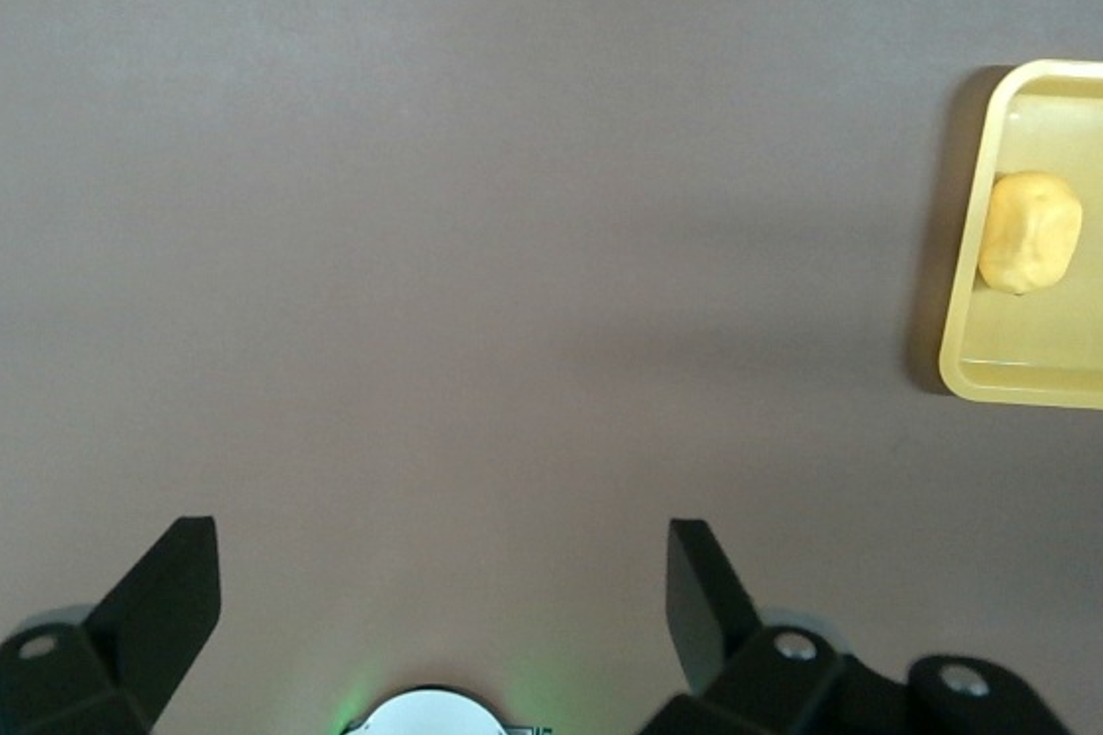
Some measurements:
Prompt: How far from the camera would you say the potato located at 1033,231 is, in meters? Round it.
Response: About 0.55 m from the camera.

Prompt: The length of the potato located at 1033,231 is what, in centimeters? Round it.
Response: 9 cm.

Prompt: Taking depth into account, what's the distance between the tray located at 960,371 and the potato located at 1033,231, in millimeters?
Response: Roughly 118 mm in a straight line.

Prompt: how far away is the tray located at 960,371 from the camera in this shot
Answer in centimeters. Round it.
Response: It's 60 cm away.

